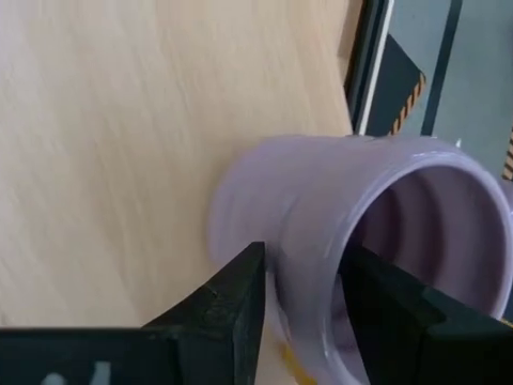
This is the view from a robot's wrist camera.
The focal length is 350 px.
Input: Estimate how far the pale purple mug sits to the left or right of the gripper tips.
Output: left: 10 millimeters
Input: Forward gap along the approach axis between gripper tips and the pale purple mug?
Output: 21 millimeters
